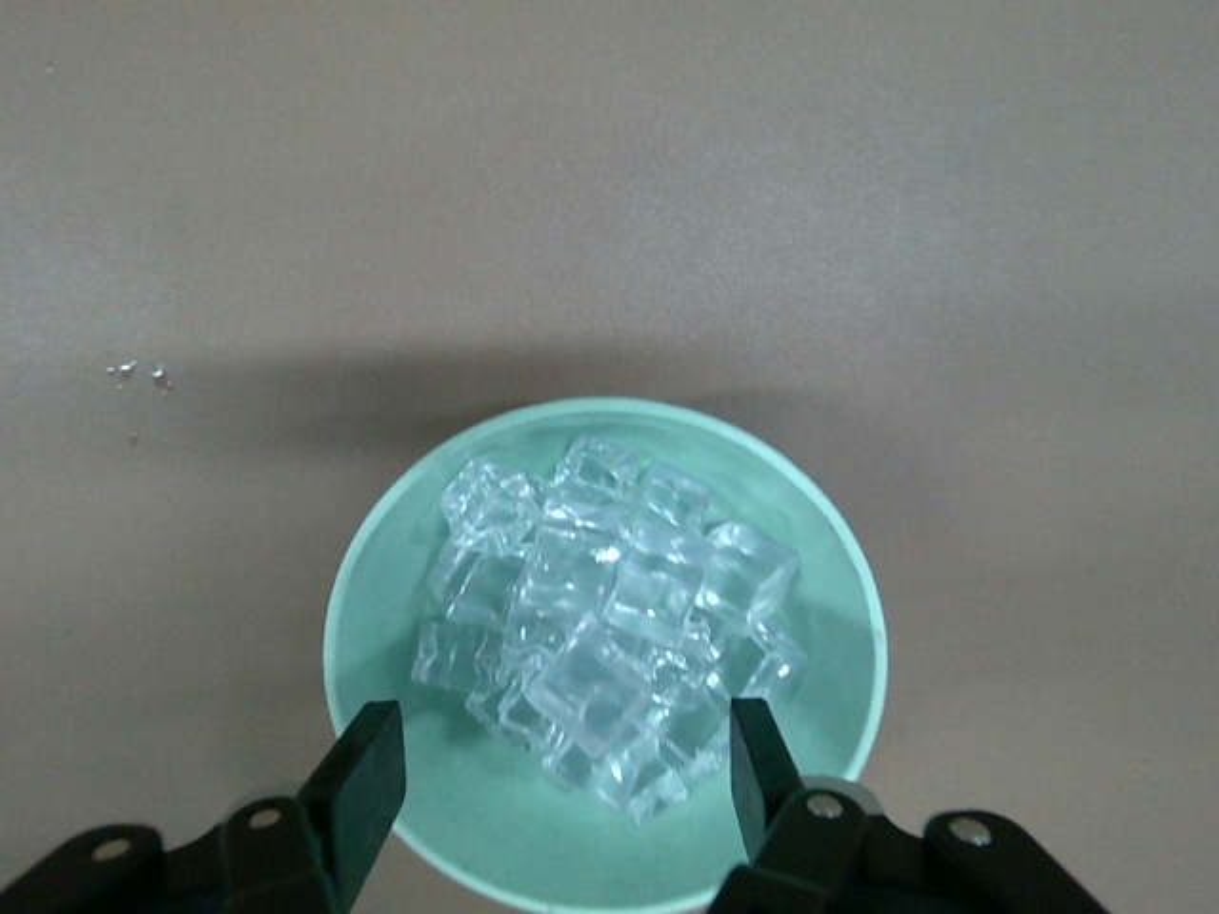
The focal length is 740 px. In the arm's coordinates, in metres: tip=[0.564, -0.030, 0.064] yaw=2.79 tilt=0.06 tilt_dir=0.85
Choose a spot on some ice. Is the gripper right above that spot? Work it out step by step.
Ice: at (612, 608)
Going straight down, the gripper lands at: (576, 647)
Gap right in the image: about 0.010 m
Gap up in the image: about 0.011 m
Image right, in the arm's axes = (cos(yaw), sin(yaw)) = (cos(2.79), sin(2.79)) = (-0.939, 0.344)
Image up, in the arm's axes = (-sin(yaw), cos(yaw)) = (-0.344, -0.939)
Move = gap right * image right + gap up * image up = 0.010 * (-0.939, 0.344) + 0.011 * (-0.344, -0.939) = (-0.013, -0.007) m
New position = tip + move = (0.564, -0.030) + (-0.013, -0.007) = (0.551, -0.037) m
Length of the move = sqrt((-0.013)^2 + (-0.007)^2) = 0.015 m
Lined up (within 0.02 m)? 0.015 < 0.02, so yes
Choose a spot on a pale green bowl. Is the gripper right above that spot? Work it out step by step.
Pale green bowl: at (381, 570)
Going straight down, the gripper lands at: (576, 647)
Gap right in the image: about -0.048 m
Gap up in the image: about 0.028 m
Image right, in the arm's axes = (cos(yaw), sin(yaw)) = (cos(2.79), sin(2.79)) = (-0.939, 0.344)
Image up, in the arm's axes = (-sin(yaw), cos(yaw)) = (-0.344, -0.939)
Move = gap right * image right + gap up * image up = -0.048 * (-0.939, 0.344) + 0.028 * (-0.344, -0.939) = (0.035, -0.043) m
New position = tip + move = (0.564, -0.030) + (0.035, -0.043) = (0.599, -0.073) m
Length of the move = sqrt(0.035^2 + (-0.043)^2) = 0.055 m
Lined up (within 0.02 m)? 0.055 >= 0.02, so no
